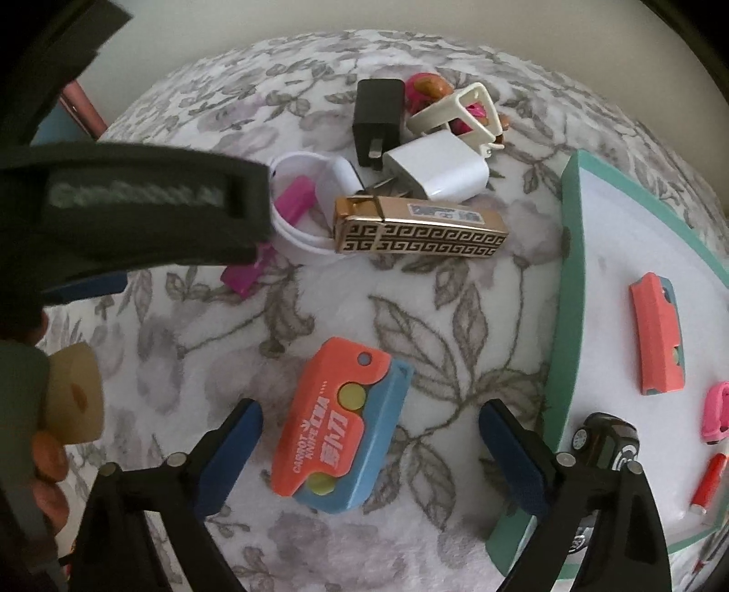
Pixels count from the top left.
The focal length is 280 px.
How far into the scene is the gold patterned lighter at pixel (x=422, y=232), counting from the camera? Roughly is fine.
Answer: 11 cm
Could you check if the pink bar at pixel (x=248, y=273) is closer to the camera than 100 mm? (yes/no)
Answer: No
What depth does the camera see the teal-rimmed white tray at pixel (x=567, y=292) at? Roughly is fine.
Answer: 11 cm
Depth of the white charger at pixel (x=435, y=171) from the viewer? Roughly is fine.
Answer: 12 cm
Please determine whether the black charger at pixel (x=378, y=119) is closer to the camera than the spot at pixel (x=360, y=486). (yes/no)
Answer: No
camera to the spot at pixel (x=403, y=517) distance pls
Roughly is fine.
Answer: 10 cm
